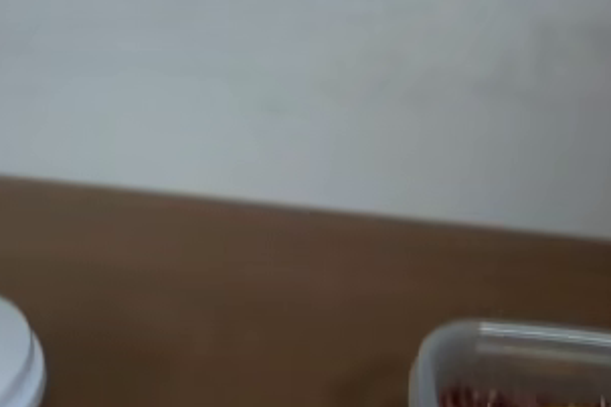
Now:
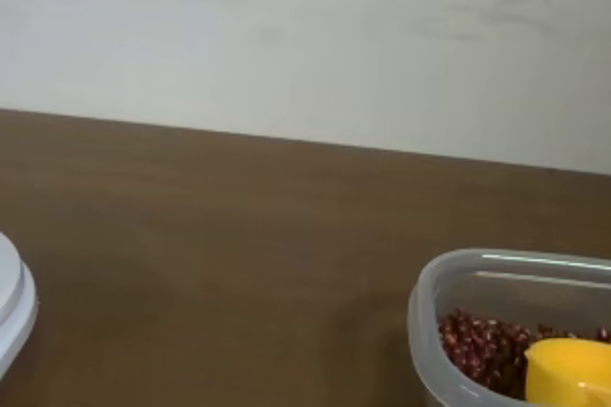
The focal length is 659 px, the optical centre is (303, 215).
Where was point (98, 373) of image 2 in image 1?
out of view
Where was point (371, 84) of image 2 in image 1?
[372, 153]
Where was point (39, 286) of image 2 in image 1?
[48, 356]
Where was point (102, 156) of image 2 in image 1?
[110, 225]
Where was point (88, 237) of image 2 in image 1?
[95, 307]
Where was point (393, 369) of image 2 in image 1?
out of view
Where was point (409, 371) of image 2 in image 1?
out of view
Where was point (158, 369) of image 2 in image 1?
out of view
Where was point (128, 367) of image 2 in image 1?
out of view
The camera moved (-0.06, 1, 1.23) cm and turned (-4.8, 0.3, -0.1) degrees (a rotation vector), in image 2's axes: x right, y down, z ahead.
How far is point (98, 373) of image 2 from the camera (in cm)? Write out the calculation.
Same point in image 1: out of view, so can't triangulate
Depth by eye ≈ 34.1 cm
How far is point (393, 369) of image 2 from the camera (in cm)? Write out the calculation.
Same point in image 1: out of view, so can't triangulate
Depth by eye ≈ 36.0 cm
